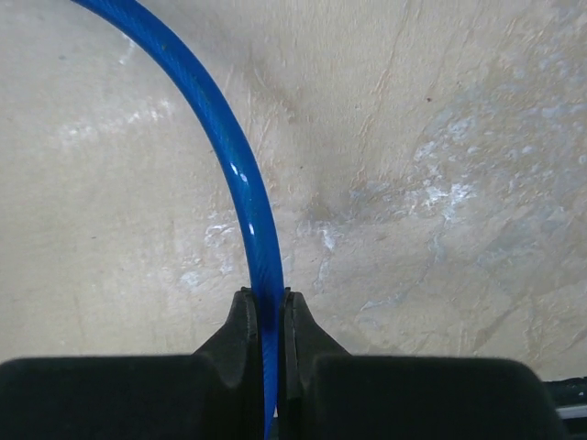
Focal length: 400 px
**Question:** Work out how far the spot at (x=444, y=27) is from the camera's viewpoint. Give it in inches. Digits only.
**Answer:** 6.8

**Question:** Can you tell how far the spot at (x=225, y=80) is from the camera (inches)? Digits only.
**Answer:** 7.1

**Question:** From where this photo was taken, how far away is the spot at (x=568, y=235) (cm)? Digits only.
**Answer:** 20.2

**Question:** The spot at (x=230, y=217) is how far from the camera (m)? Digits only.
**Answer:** 0.202

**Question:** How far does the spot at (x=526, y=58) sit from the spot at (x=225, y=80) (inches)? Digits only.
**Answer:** 5.2

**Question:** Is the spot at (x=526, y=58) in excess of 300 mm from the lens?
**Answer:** no

